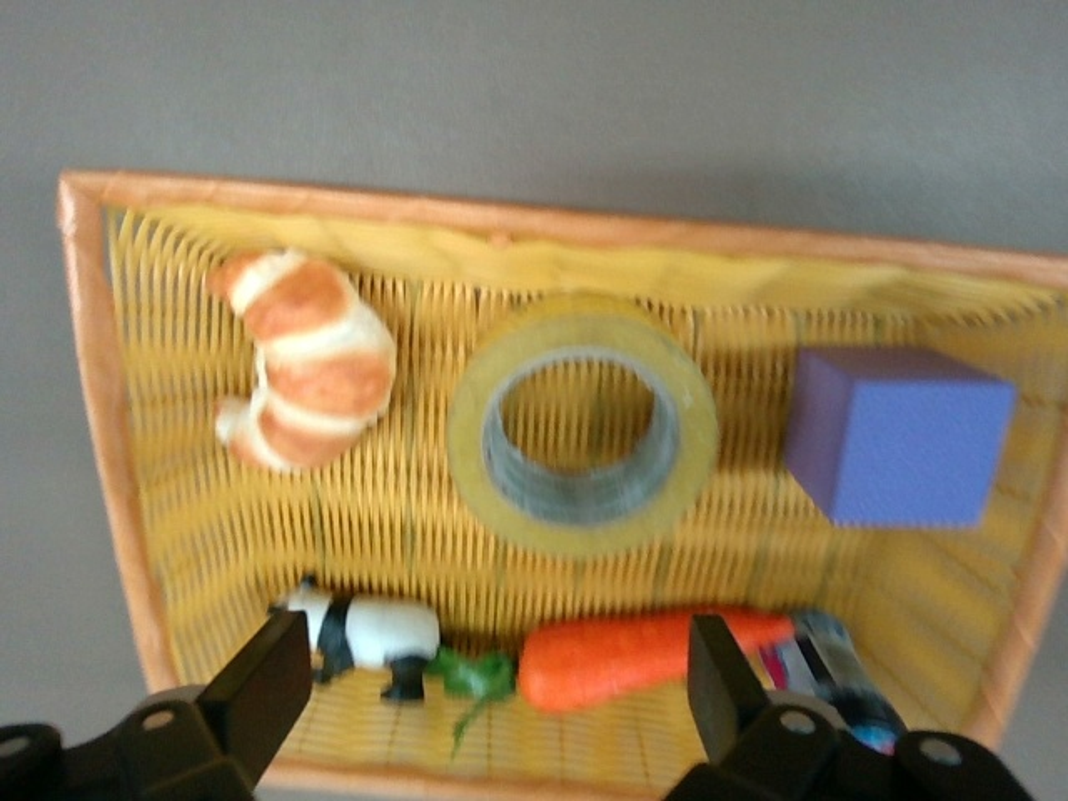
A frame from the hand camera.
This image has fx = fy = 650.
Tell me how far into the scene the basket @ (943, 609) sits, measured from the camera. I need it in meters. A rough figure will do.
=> I'd say 0.30 m.
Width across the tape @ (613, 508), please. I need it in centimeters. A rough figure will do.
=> I'd estimate 11 cm.
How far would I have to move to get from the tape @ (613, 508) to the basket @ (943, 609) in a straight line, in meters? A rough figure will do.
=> Roughly 0.17 m.
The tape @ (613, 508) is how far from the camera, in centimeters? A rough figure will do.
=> Roughly 29 cm from the viewpoint.
